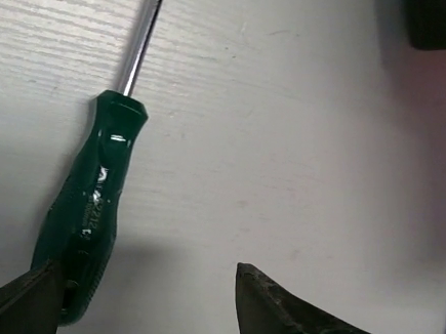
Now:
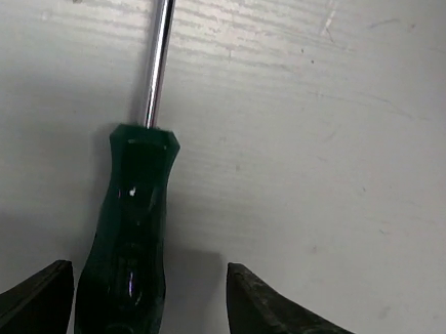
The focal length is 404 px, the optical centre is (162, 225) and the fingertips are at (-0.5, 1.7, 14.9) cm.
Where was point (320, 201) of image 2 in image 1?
[243, 164]
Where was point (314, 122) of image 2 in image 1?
[236, 102]
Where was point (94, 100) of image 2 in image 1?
[73, 79]
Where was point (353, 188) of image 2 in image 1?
[266, 154]
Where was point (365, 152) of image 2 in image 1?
[273, 126]
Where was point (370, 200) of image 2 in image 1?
[279, 163]
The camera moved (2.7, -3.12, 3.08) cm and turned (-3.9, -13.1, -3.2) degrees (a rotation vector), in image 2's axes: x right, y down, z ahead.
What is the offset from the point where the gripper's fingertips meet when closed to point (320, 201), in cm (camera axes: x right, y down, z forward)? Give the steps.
Match in image 1: (243, 164)
Lens distortion: small
Corrected for the turn = (243, 164) rotated by (3.9, 13.1, 3.2) degrees = (352, 137)
Disparity in y = 137 - 201 = -64 px
Pixels from centre = 137 - 225 = -88 px
Depth = (focal length * move down - pixels from centre * move ahead) / disparity = (404 * (-3.12) - (-88) * 3.08) / (-64) = (-1260.48 - (-271.04)) / (-64) = -989.44 / (-64) = 15.5 cm
Right of the camera = (x - centre x) * depth / focal length = (320 - 162) * 15.5 / 404 = 6.1 cm
Down from the camera = (y - centre y) * depth / focal length = (201 - 225) * 15.5 / 404 = -0.9 cm
From the fingertips = (right, down, depth) - fingertips = (6.1, -0.9, 15.5) - (-0.5, 1.7, 14.9) = (6.6, -2.6, 0.6) cm
Would the fingertips close on that exact spot? no
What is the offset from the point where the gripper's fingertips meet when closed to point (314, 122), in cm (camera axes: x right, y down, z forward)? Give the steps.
Match in image 1: (236, 102)
Lens distortion: small
Corrected for the turn = (236, 102) rotated by (3.9, 13.1, 3.2) degrees = (349, 68)
Disparity in y = 68 - 122 = -54 px
Pixels from centre = 68 - 225 = -157 px
Depth = (focal length * move down - pixels from centre * move ahead) / disparity = (404 * (-3.12) - (-157) * 3.08) / (-54) = (-1260.48 - (-483.56)) / (-54) = -776.92 / (-54) = 14.4 cm
Right of the camera = (x - centre x) * depth / focal length = (314 - 162) * 14.4 / 404 = 5.4 cm
Down from the camera = (y - centre y) * depth / focal length = (122 - 225) * 14.4 / 404 = -3.7 cm
From the fingertips = (right, down, depth) - fingertips = (5.4, -3.7, 14.4) - (-0.5, 1.7, 14.9) = (5.9, -5.4, -0.5) cm
Would the fingertips close on that exact spot? no
